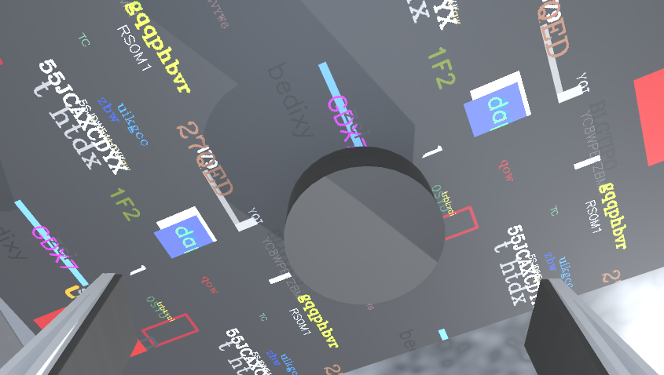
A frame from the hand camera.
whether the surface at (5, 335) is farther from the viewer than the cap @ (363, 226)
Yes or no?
Yes
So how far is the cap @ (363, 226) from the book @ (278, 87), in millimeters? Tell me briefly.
The cap @ (363, 226) and the book @ (278, 87) are 33 mm apart.
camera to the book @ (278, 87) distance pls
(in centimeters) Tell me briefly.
Along the camera's viewing axis, the book @ (278, 87) is 9.9 cm out.
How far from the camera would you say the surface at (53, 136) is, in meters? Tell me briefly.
From where the picture was taken, the surface at (53, 136) is about 0.103 m away.
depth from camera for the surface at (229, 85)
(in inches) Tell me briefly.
In this image, the depth of the surface at (229, 85) is roughly 3.9 in.
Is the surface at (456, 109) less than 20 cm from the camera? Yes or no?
Yes
